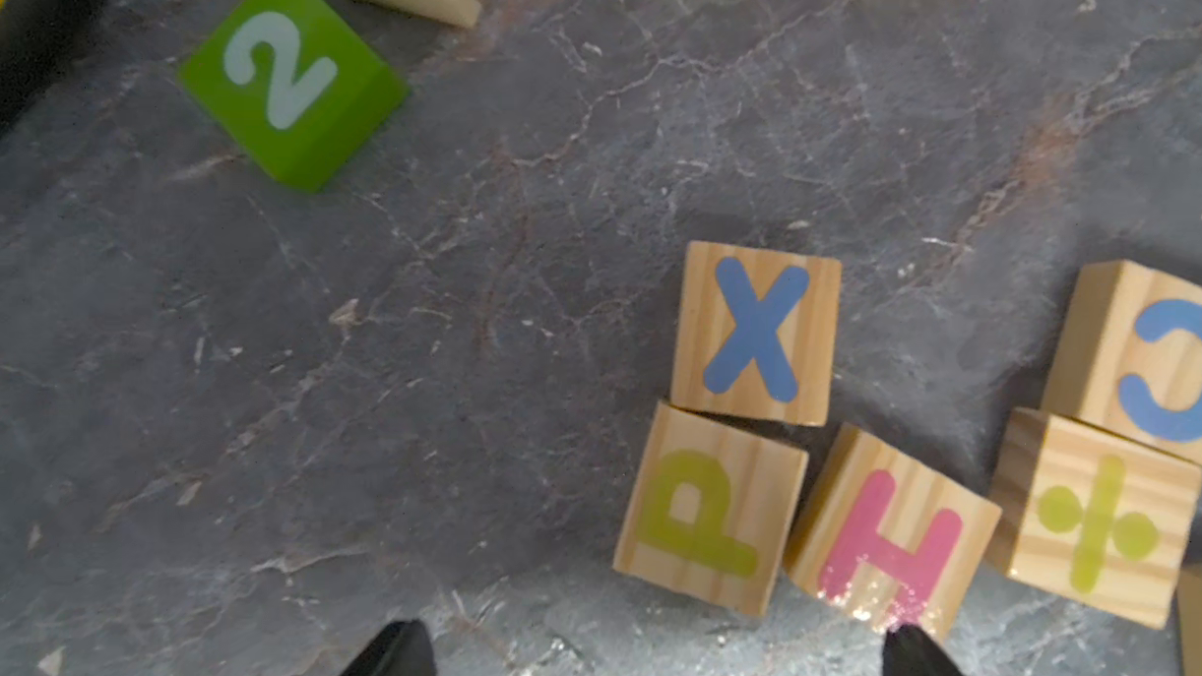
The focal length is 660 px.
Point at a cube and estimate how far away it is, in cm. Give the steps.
Pixel: (1162, 345)
Opposite edges: (1131, 438), (1186, 280)
Size in pixels = sqrt((1186 - 1131)^2 + (438 - 280)^2) = 167 px
True size: about 3.0 cm
Distance from the camera = focal length * true size / size in pixels = 660 * 3.0 / 167 = 11.9 cm
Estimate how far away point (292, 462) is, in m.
0.136
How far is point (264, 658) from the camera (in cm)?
13.4
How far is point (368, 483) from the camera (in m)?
0.135
